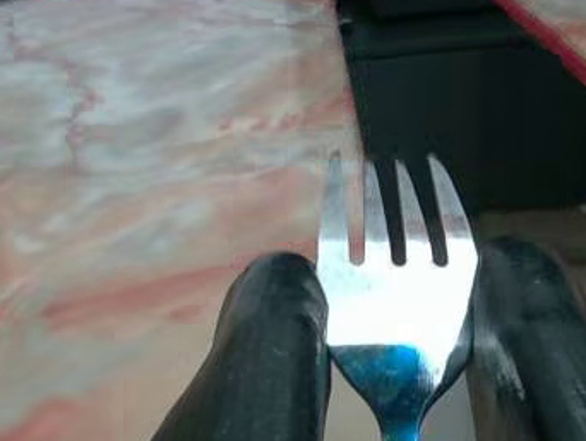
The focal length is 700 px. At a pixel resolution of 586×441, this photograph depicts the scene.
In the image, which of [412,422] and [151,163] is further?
[151,163]

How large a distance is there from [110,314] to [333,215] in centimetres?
20.1

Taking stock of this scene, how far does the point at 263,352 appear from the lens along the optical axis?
7.4cm

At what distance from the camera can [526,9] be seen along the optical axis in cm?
71.9

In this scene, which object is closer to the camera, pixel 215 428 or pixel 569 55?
pixel 215 428

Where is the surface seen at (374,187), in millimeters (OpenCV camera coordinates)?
(14, -6, 120)

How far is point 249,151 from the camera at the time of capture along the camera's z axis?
0.43 metres

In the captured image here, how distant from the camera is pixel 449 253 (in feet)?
0.34

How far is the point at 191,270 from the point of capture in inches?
12.57

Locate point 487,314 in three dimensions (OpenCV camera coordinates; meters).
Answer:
(0.024, 0.012, 0.085)

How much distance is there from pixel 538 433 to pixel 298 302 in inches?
1.29

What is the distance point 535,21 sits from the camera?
68.5cm

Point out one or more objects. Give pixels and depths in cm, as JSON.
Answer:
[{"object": "metal fork", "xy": [388, 294], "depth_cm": 10.1}]

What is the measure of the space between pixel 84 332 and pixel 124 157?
19.0 cm

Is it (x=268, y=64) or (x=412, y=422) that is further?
(x=268, y=64)

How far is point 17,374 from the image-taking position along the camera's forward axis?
0.27 metres

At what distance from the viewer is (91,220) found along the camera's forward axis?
0.38 meters

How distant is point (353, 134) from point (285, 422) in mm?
384
